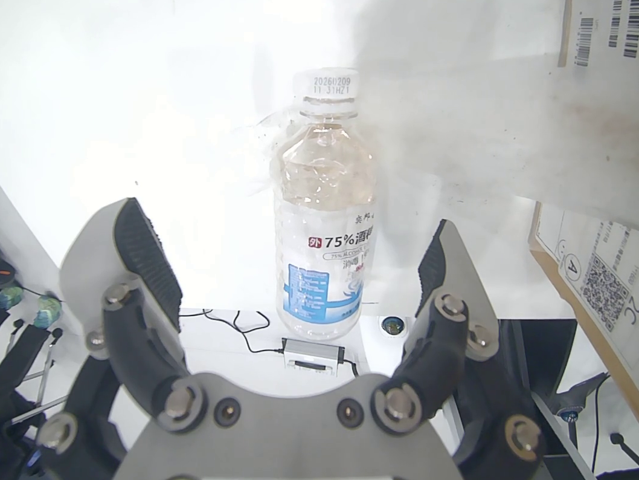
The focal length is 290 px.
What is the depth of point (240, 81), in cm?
18.6
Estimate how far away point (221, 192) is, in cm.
23.4
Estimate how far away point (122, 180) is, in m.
0.250
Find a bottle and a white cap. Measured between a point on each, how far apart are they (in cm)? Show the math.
Bottle: at (324, 176), depth ≈ 18.2 cm
White cap: at (333, 83), depth ≈ 17.4 cm
Difference across the image ≈ 5.6 cm
Depth difference = 18.2 - 17.4 = 0.8 cm
Straight-line distance = sqrt(difference across the image^2 + depth difference^2) = sqrt(5.6^2 + 0.8^2) = 5.7 cm
